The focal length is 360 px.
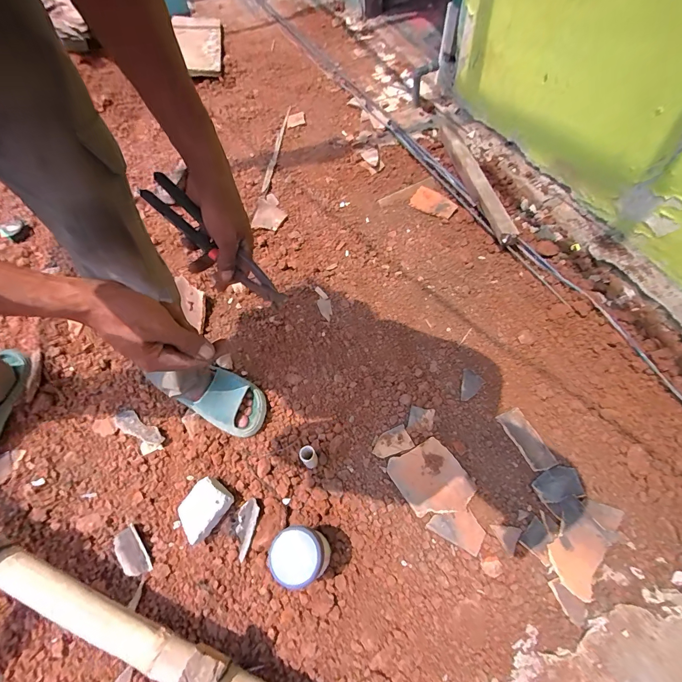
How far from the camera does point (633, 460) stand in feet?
2.511

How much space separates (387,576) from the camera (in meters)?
0.703

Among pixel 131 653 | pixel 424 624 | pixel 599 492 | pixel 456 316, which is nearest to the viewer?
pixel 131 653

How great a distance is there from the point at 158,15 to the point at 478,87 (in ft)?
4.312

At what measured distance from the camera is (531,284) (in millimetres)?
1018

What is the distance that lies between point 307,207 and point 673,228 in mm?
1012

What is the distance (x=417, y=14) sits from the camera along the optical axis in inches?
70.05

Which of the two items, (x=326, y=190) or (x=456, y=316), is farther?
(x=326, y=190)

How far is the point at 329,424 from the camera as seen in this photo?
2.794 ft

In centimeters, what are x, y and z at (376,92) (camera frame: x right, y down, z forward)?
(15.1, -106.8, 154.3)

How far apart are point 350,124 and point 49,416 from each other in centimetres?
140.4

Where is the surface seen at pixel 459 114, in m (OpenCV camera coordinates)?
(0.456, -0.870, 1.379)

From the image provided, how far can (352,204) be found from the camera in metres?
1.282

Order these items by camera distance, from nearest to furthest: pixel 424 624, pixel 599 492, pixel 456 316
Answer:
1. pixel 424 624
2. pixel 599 492
3. pixel 456 316

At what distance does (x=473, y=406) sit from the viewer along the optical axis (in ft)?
2.800

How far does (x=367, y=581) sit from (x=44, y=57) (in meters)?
0.903

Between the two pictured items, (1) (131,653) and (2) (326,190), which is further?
(2) (326,190)

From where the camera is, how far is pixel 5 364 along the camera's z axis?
848 millimetres

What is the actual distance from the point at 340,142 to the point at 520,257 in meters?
0.819

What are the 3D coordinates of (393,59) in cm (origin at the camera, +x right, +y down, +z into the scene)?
(24.6, -131.3, 167.2)

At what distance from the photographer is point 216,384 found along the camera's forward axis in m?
0.835

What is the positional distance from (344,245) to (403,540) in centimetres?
84.5

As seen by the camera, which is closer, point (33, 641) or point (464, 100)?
point (33, 641)
